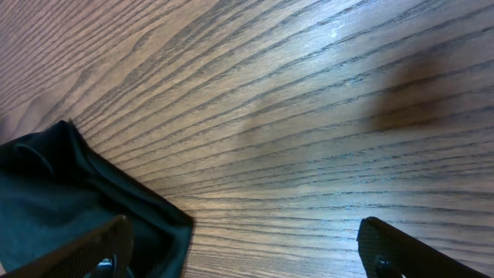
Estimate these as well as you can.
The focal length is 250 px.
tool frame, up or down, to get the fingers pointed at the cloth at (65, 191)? Down.
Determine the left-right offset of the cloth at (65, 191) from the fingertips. 16.4 cm left.
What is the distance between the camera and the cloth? 22.7 cm.
